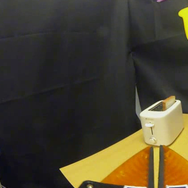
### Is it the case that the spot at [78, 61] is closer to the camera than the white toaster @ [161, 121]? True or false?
False.

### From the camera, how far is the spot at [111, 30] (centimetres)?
Around 98.0 centimetres.

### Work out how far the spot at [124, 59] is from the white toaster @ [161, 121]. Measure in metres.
Around 0.690 metres.

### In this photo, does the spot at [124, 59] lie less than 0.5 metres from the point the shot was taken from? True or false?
False.

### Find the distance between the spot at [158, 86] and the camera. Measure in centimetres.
Around 89.0 centimetres.

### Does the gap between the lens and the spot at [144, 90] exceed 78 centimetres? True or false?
True.

